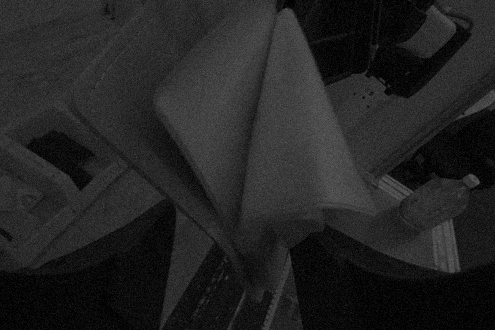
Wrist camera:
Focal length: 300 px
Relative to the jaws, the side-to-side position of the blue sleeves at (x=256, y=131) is 1.0 cm to the right.
